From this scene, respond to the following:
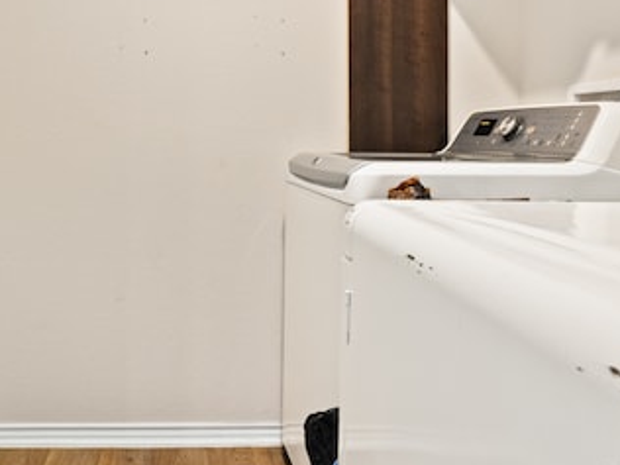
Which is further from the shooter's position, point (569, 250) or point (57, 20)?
point (57, 20)

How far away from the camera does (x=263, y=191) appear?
2024 mm

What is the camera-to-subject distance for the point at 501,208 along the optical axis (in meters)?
0.78

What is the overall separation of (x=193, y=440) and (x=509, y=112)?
133 centimetres

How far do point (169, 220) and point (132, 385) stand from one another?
0.53 m

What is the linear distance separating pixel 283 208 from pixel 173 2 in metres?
0.73

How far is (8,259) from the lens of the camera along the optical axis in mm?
1892

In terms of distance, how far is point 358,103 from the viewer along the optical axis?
2.04 m

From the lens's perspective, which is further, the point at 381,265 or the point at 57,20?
the point at 57,20

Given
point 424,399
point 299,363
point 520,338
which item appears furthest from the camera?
point 299,363

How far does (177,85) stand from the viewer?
1933 mm

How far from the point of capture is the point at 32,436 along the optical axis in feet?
6.40

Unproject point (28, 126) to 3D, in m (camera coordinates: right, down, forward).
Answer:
(-0.87, -0.32, 1.85)

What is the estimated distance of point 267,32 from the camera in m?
1.97

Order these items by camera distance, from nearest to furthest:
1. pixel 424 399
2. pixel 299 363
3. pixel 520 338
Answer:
pixel 520 338 → pixel 424 399 → pixel 299 363

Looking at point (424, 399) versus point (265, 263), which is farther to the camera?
point (265, 263)

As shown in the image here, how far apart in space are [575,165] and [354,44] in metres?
0.90

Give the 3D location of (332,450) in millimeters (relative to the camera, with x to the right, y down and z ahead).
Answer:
(33, 394, 1243)

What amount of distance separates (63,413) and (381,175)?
1.35 meters

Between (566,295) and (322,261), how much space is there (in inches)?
42.4

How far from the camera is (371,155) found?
1.67 meters

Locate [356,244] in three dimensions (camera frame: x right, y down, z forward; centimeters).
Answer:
(5, 1, 85)

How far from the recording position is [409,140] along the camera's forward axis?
2080 millimetres
